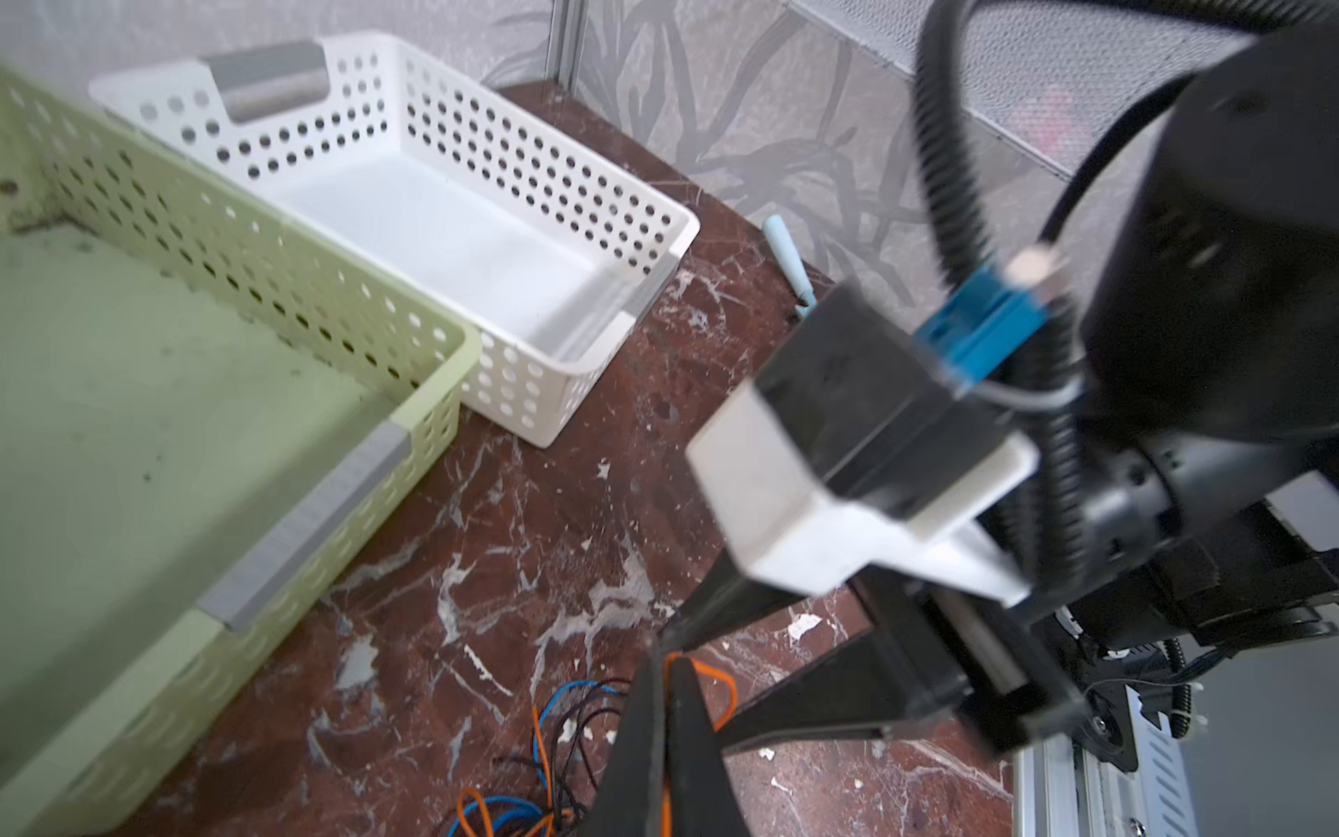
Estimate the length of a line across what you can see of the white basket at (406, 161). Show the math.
Actual size ~ 30.1 cm
Edges: (225, 55), (623, 340)
Apparent size = sqrt((623 - 225)**2 + (340 - 55)**2) = 490 px
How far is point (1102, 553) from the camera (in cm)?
13.1
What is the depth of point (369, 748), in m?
0.197
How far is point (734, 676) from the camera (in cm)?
26.6
